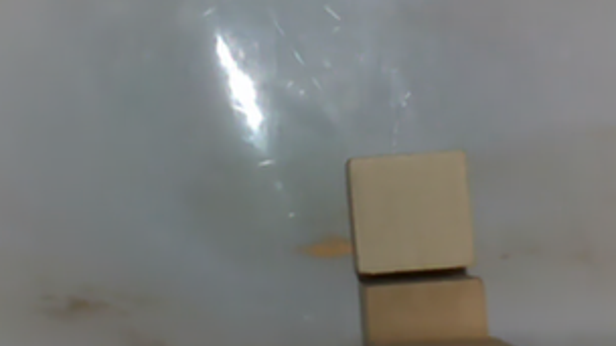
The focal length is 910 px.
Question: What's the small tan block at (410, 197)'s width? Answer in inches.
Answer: 1.2 in

